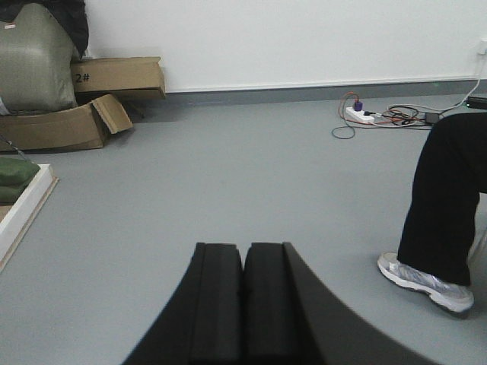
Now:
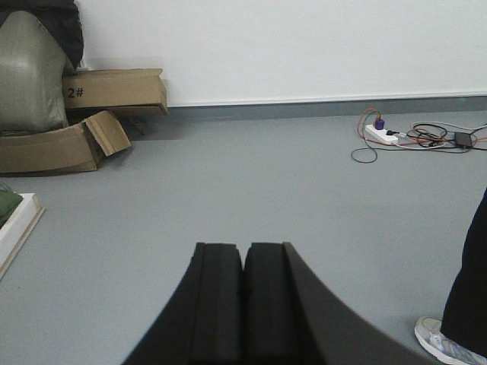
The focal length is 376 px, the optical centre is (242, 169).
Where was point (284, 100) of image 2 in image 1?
[272, 86]
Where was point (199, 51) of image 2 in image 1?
[194, 40]
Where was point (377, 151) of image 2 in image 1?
[355, 129]
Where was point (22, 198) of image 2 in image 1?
[39, 168]
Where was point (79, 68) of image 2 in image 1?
[84, 56]
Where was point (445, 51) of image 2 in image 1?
[416, 39]
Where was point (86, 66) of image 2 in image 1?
[90, 55]
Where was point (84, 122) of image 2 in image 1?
[92, 103]
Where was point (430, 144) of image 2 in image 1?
[402, 122]
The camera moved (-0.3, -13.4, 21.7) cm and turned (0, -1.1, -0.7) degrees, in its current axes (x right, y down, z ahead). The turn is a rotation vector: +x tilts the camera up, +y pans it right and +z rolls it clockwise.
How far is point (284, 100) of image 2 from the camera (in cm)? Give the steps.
Match in image 1: (272, 86)
Lens distortion: small
Without the rotation = (272, 86) rotated by (0, 1.1, 0.7) degrees = (280, 86)
Parallax in y = 86 - 100 = -14 px
Pixels from centre = 86 - 169 = -83 px
Depth = (focal length × move down - pixels from centre × move ahead) / parallax = (376 × (-13.4) - (-83) × 21.7) / (-14) = (-5038.4 - (-1801.1)) / (-14) = -3237.3 / (-14) = 231.2 cm
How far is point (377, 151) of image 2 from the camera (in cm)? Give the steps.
Match in image 1: (355, 129)
Lens distortion: small
Without the rotation = (355, 129) rotated by (0, 1.1, 0.7) degrees = (363, 130)
Parallax in y = 130 - 151 = -21 px
Pixels from centre = 130 - 169 = -39 px
Depth = (focal length × move down - pixels from centre × move ahead) / parallax = (376 × (-13.4) - (-39) × 21.7) / (-21) = (-5038.4 - (-846.3)) / (-21) = -4192.1 / (-21) = 199.6 cm
